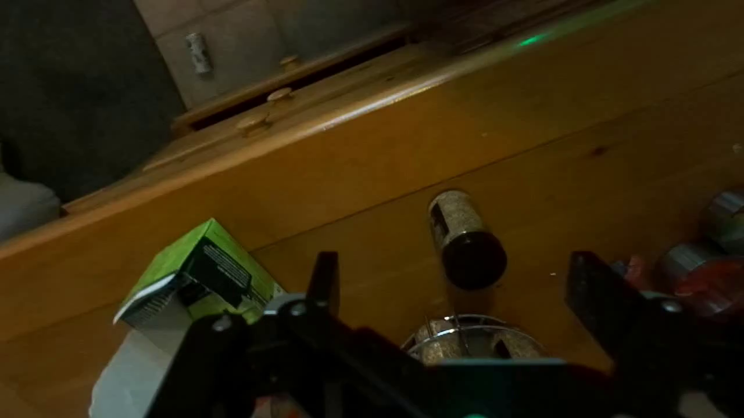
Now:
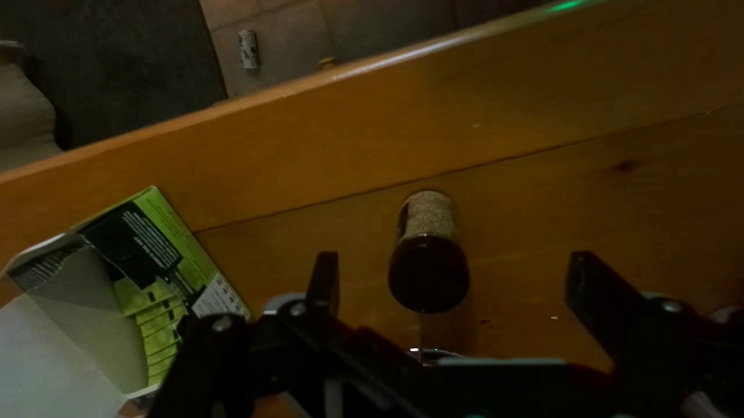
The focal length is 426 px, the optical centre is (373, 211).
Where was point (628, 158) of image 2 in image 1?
[600, 145]
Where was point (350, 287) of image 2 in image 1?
[389, 277]
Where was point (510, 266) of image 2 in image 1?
[517, 240]
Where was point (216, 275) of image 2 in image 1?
[275, 285]
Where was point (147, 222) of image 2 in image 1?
[220, 251]
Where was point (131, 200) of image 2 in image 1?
[202, 234]
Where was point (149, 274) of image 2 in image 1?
[237, 295]
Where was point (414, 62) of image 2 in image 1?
[431, 89]
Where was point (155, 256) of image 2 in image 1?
[235, 279]
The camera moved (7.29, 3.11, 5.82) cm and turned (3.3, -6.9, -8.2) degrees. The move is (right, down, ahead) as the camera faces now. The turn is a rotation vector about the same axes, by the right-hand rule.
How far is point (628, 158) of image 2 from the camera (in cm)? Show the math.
Same point in image 1: (600, 145)
Lens distortion: small
With the camera's turn undone = (600, 145) rotated by (-3.3, 6.9, 8.2) degrees = (675, 205)
Parallax in x = 675 − 628 = 47 px
Pixels from centre = 675 − 373 = 302 px
Depth = (focal length × move right − pixels from centre × move ahead) ÷ parallax = (426 × 7.29 − 302 × 5.82) ÷ 47 = (3105.54 − 1757.64) ÷ 47 = 1347.9 ÷ 47 = 28.7 cm
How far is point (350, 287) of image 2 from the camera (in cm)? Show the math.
Same point in image 1: (389, 277)
Lens distortion: small
With the camera's turn undone = (389, 277) rotated by (-3.3, 6.9, 8.2) degrees = (430, 309)
Parallax in x = 430 − 350 = 80 px
Pixels from centre = 430 − 373 = 57 px
Depth = (focal length × move right − pixels from centre × move ahead) ÷ parallax = (426 × 7.29 − 57 × 5.82) ÷ 80 = (3105.54 − 331.74) ÷ 80 = 2773.8 ÷ 80 = 34.7 cm
